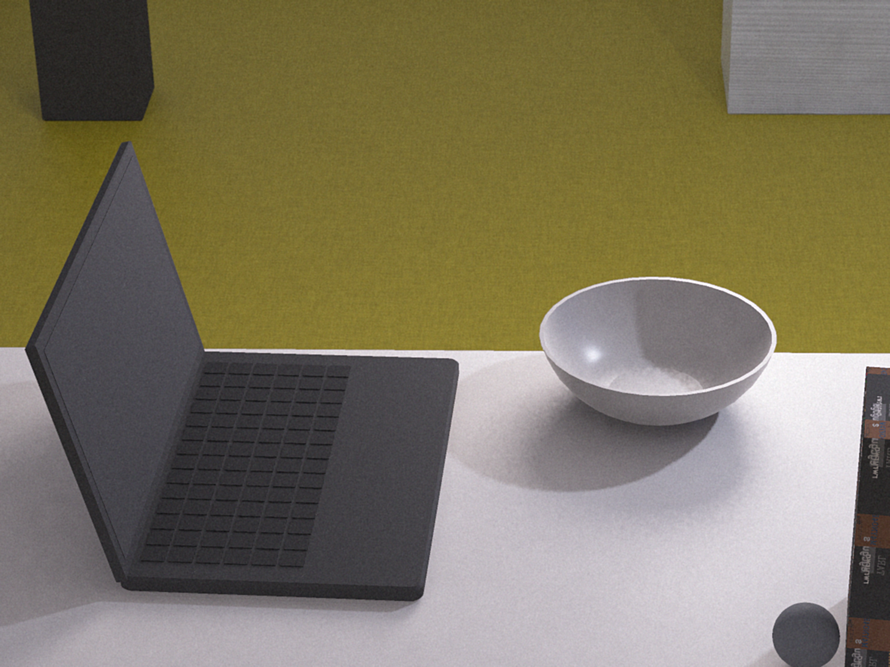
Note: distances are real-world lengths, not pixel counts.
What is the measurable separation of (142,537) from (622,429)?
14.59 inches

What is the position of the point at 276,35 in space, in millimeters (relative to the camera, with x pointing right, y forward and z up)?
(-287, 4129, 507)

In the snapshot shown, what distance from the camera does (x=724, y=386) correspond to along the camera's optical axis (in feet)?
5.73

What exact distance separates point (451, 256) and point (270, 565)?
1.82 metres

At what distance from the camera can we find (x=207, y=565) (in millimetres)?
1641

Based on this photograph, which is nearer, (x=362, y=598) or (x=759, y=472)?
(x=362, y=598)

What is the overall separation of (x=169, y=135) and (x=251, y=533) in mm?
2186

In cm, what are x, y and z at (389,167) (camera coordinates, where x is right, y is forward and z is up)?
(-8.4, 368.2, 25.2)

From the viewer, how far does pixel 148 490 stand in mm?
1704

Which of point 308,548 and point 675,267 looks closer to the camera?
point 308,548

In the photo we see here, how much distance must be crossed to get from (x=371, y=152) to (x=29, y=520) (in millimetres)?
2064

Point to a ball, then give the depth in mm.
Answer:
[805, 635], 1524 mm

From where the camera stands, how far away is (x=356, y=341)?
3.23 metres

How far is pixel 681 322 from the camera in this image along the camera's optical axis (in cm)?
188.4

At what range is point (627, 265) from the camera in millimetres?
3398

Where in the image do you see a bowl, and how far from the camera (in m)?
(657,347), 1.882 m

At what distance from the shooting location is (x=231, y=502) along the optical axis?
67.18 inches

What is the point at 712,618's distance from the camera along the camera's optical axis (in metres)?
1.60
